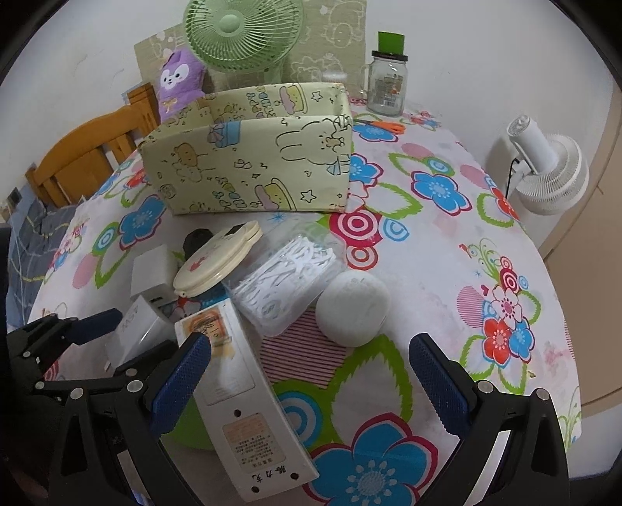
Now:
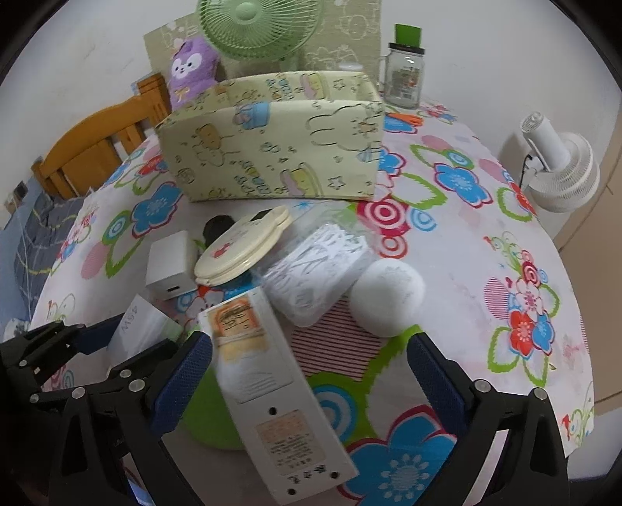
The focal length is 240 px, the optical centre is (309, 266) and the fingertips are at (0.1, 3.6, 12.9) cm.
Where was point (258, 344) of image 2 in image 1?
[226, 351]
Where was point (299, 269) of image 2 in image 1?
[268, 282]
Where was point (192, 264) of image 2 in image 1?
[172, 277]
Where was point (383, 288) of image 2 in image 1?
[348, 299]
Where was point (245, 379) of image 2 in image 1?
[213, 383]
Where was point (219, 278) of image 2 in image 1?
[193, 290]
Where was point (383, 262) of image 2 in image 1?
[349, 274]
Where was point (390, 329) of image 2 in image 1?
[355, 340]
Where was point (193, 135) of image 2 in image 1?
[171, 153]
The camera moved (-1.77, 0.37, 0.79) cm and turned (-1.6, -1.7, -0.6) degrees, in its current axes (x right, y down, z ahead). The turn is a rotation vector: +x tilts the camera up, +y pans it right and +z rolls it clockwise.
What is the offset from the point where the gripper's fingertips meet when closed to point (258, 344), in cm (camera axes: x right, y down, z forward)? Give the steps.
In image 1: (226, 351)
Lens distortion: too large to triangulate
Depth ≈ 12.1 cm
Right of the camera ≈ -2.7 cm
Down from the camera ≈ 4.1 cm
From the fingertips = (right, down, depth) - fingertips = (-2.7, 4.1, 12.1) - (0.1, 3.6, 12.9) = (-2.8, 0.5, -0.8) cm
Would the fingertips close on that exact spot? maybe
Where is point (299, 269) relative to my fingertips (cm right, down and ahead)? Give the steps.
In image 1: (268, 282)
Lens distortion: small
With the camera's turn undone = (268, 282) rotated by (1.6, 1.7, 0.6) degrees = (275, 275)
Parallax in x = 275 - 299 = -24 px
Pixels from centre = 275 - 309 = -34 px
Depth = (focal length · move right - pixels from centre · move ahead) / parallax = (240 · (-1.77) - (-34) · 0.79) / (-24) = (-424.8 - (-26.86)) / (-24) = -397.94 / (-24) = 16.6 cm
Right of the camera = (x - centre x) · depth / focal length = (299 - 309) · 16.6 / 240 = -0.7 cm
Down from the camera = (y - centre y) · depth / focal length = (269 - 266) · 16.6 / 240 = 0.2 cm
From the fingertips = (right, down, depth) - fingertips = (-0.7, 0.2, 16.6) - (0.1, 3.6, 12.9) = (-0.8, -3.4, 3.7) cm
Would the fingertips close on that exact spot? no
